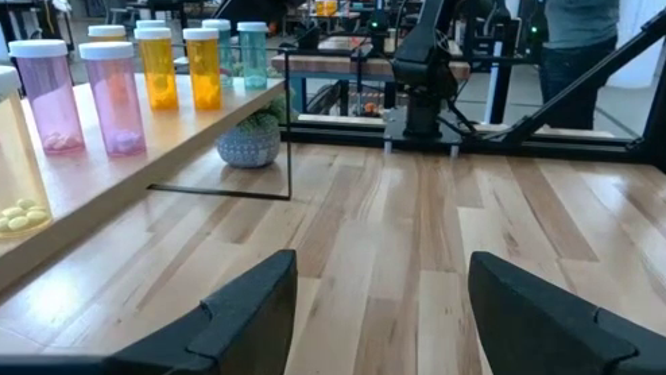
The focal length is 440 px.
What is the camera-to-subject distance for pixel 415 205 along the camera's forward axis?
0.53m

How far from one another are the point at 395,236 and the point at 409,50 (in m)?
0.33

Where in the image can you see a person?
[587, 11]

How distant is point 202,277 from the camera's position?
0.40m

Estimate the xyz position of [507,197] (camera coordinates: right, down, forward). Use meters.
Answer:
(0.224, 0.013, 0.549)

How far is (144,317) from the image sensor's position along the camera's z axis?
1.141 feet

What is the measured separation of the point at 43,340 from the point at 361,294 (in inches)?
9.56

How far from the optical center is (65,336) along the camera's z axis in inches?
12.92

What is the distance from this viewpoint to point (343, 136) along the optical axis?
73.8 cm

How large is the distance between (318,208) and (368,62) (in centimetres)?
128.1

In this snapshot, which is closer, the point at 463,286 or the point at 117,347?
the point at 117,347

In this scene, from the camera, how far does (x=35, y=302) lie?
0.36 meters

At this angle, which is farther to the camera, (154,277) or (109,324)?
(154,277)

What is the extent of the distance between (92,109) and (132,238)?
6.35 inches

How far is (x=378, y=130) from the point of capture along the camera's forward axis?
2.529 feet

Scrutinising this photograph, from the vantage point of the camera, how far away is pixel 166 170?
0.866 feet

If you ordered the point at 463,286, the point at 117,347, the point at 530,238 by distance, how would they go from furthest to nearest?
1. the point at 530,238
2. the point at 463,286
3. the point at 117,347

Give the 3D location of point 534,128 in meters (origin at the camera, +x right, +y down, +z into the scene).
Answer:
(0.316, -0.092, 0.669)
